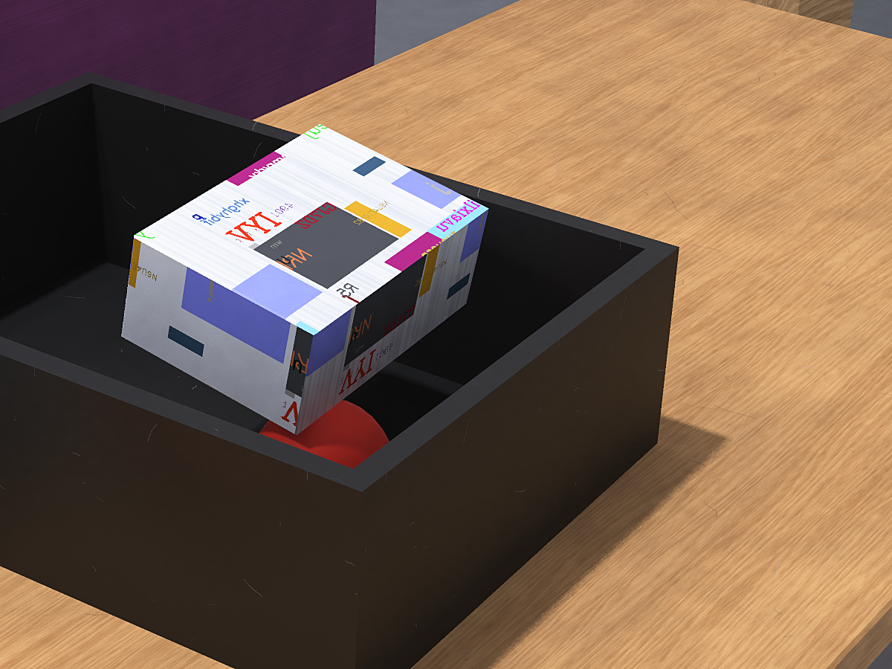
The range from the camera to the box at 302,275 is 104 centimetres.
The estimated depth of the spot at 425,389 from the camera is 123 centimetres.
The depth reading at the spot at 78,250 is 134 centimetres.
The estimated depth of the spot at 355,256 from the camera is 106 centimetres.
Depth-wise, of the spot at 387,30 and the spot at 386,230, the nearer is the spot at 386,230.
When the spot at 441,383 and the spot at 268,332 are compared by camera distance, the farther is the spot at 441,383.
